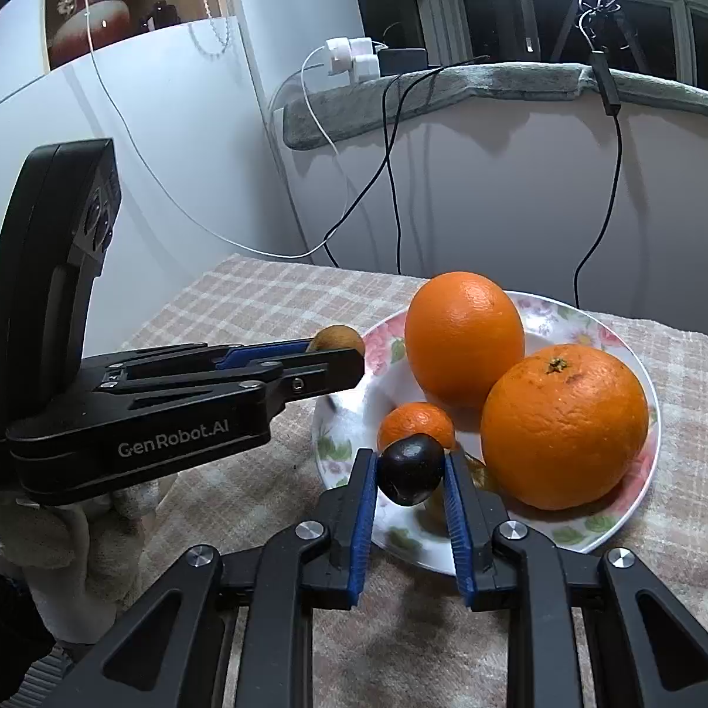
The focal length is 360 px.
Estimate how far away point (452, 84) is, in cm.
30.0
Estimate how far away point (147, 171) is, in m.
0.33
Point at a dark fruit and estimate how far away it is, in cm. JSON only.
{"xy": [410, 469], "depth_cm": 11.0}
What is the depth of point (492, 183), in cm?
37.7
